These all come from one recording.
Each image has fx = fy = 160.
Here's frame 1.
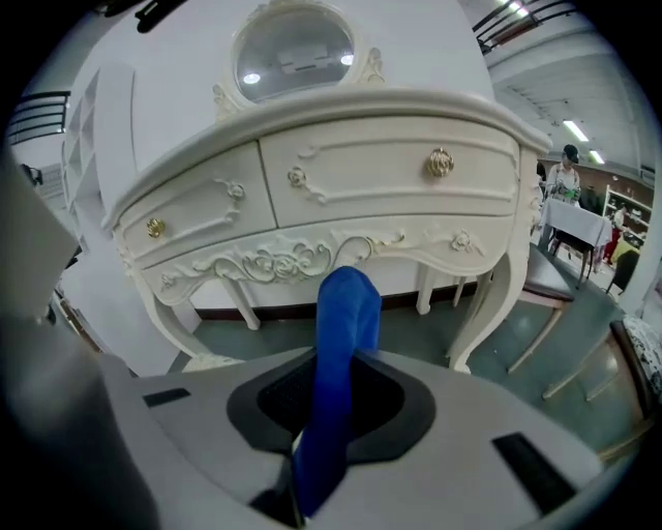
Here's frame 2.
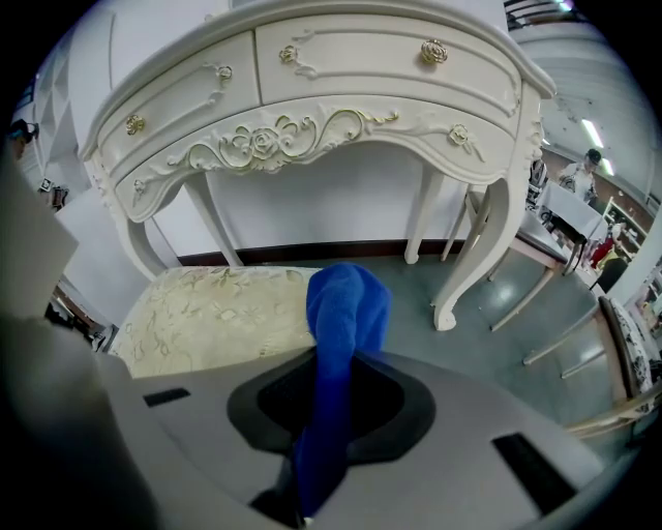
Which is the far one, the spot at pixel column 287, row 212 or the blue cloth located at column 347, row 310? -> spot at pixel column 287, row 212
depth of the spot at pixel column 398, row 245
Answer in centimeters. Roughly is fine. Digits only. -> 77
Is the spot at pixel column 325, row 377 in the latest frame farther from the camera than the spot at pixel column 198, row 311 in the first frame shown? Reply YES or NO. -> NO
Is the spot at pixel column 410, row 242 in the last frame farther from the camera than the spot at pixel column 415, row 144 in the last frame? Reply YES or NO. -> YES
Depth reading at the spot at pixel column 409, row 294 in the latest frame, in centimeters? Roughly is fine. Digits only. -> 65
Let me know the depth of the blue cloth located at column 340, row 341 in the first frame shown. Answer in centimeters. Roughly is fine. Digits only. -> 10
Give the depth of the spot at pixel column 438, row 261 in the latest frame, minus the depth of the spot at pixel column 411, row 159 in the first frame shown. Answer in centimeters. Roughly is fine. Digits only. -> 62
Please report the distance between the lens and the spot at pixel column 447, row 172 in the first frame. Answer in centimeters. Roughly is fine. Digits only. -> 14
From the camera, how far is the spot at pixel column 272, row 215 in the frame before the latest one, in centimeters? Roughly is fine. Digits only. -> 19
